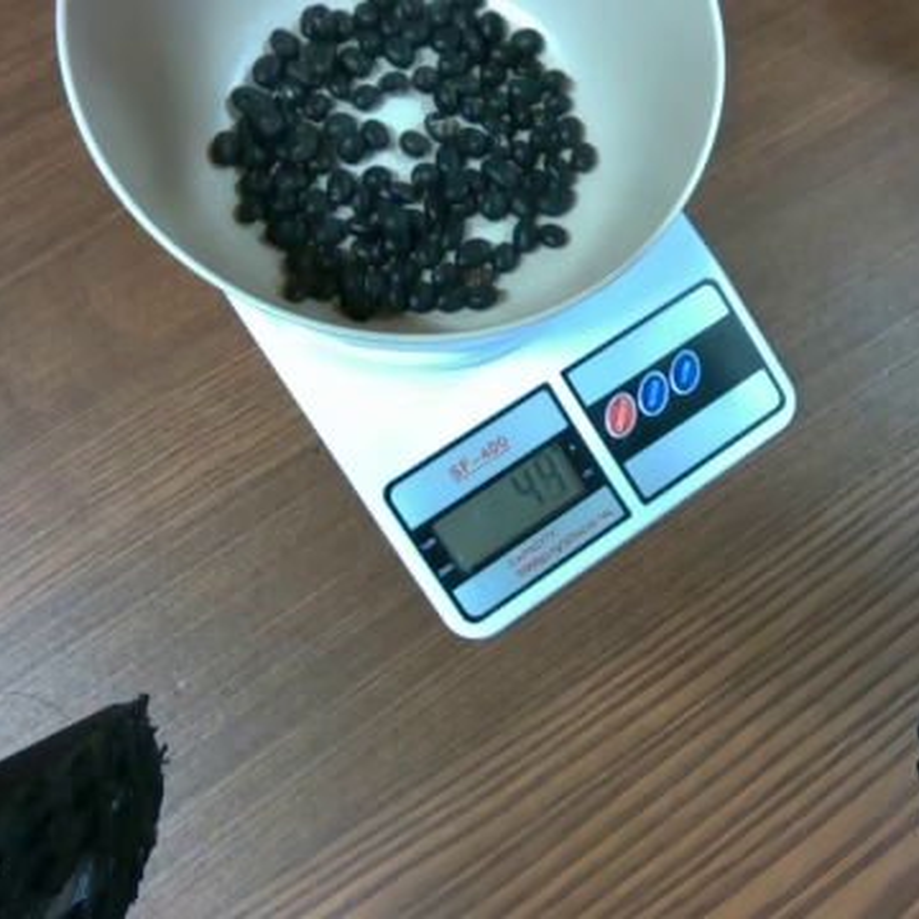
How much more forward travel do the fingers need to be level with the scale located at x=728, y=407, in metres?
0.208 m ahead.
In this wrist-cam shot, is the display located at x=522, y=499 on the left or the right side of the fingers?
Left.
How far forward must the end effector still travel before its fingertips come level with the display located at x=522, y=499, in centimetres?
Roughly 17.8 cm ahead of the tips.
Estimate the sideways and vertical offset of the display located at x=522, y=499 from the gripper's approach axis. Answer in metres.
Shift 0.014 m left and 0.064 m down.
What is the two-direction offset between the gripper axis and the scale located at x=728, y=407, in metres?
Move the gripper 0.060 m right and 0.042 m down.
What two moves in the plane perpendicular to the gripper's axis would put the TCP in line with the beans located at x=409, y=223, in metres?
In the end effector's frame, pointing the fingers straight at the beans located at x=409, y=223 calls for a shift of 0.048 m left and 0.025 m up.
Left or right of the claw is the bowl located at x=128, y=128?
I'd say left.
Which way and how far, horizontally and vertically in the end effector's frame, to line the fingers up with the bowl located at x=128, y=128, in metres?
To line the gripper up with the bowl located at x=128, y=128 in its own frame, it should move 0.114 m left and 0.056 m up.
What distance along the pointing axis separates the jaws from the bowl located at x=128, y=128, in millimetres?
161 mm.
